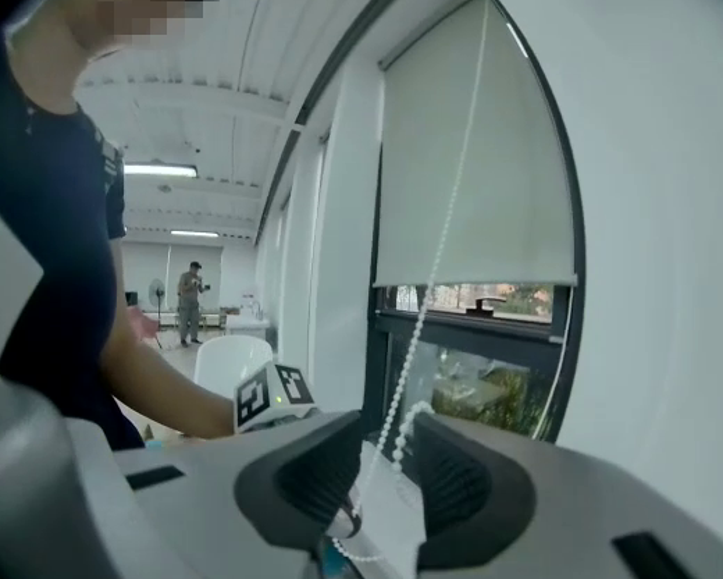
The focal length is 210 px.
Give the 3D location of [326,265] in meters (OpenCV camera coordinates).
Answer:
(-0.136, -0.094, 0.806)

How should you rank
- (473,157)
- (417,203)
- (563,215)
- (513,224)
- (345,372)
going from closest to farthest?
(563,215), (513,224), (473,157), (417,203), (345,372)

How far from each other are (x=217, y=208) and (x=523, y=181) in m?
4.838

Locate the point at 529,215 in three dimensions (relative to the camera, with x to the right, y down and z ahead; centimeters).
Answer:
(37.0, -17.8, 37.7)

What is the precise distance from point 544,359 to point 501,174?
0.465 m

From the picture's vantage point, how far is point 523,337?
1.316ft

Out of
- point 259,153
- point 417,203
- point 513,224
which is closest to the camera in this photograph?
point 513,224

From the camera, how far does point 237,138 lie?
1968 mm

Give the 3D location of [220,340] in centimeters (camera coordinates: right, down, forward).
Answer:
(-141.6, 47.3, 187.7)

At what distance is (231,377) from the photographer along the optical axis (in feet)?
4.430

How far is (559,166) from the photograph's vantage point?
1.023 ft

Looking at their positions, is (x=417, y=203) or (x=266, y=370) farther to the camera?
(x=417, y=203)

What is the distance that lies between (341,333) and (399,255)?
383 millimetres

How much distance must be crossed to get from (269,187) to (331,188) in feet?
8.374

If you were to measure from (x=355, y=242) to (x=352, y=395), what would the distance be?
66.2 centimetres

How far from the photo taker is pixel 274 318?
251.0 cm

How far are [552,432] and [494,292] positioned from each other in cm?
51.0

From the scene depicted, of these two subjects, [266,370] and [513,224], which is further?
[513,224]

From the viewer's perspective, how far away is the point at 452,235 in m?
0.559

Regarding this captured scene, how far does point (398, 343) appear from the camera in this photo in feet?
3.186

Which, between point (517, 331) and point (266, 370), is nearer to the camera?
point (266, 370)

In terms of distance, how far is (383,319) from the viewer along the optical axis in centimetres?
88.1

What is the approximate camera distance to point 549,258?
337 millimetres
